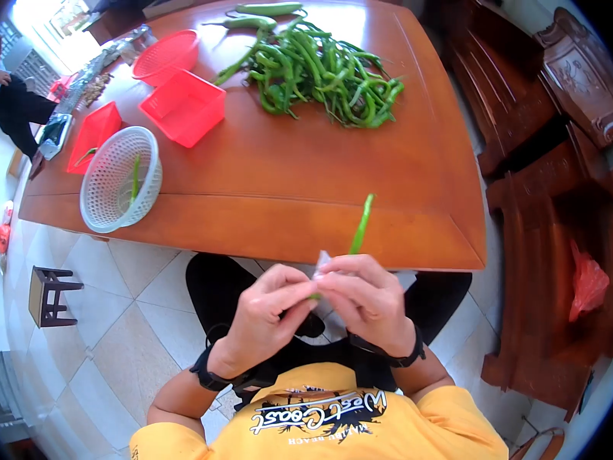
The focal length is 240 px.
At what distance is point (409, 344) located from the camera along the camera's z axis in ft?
0.800

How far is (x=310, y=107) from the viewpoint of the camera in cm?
37.0

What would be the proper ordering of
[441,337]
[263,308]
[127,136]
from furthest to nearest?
[441,337]
[127,136]
[263,308]

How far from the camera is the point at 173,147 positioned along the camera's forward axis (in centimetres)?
36.6

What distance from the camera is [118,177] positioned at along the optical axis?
34.1 centimetres

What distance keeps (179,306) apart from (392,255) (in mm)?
919

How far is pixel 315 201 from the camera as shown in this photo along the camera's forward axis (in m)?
0.331

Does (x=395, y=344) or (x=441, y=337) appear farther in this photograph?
(x=441, y=337)

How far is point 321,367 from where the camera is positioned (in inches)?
15.01

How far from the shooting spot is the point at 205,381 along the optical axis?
0.212 metres

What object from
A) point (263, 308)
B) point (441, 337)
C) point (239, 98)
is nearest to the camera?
point (263, 308)

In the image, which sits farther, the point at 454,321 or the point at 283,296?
the point at 454,321

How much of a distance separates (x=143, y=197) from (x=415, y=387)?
19.78 inches

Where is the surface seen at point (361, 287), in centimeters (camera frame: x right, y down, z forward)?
(5.0, 5.2, 20.6)

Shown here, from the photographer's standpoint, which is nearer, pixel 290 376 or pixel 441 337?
pixel 290 376

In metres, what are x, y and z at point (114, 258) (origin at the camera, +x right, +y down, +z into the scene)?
(-0.899, 0.135, 0.836)

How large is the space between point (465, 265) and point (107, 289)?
4.553 ft

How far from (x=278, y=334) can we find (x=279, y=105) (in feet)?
1.047

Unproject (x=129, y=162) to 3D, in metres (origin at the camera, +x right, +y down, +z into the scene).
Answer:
(-0.339, -0.132, 0.348)

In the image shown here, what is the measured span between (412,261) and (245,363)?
25.8 centimetres

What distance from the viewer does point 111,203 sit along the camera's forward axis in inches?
12.91

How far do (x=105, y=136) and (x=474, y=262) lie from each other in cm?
72.3

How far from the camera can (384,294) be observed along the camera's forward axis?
20.4 centimetres
